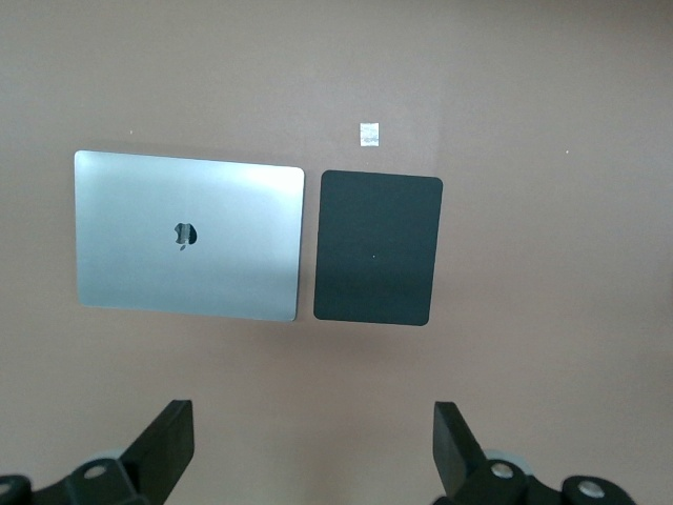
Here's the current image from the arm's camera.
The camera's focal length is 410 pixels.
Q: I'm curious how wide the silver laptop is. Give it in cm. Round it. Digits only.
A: 21
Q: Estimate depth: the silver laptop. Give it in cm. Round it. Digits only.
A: 55
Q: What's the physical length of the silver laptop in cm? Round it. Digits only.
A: 30
